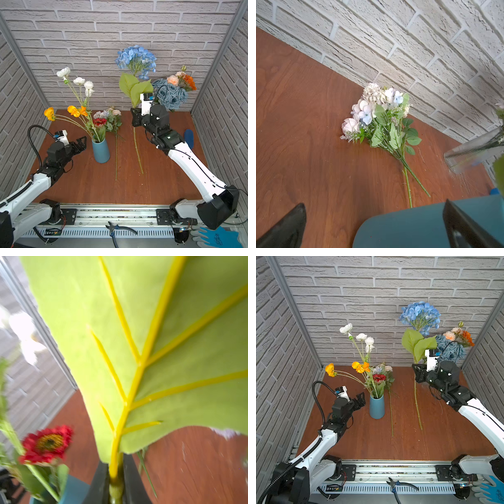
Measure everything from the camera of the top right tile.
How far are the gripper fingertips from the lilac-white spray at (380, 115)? around 248 mm
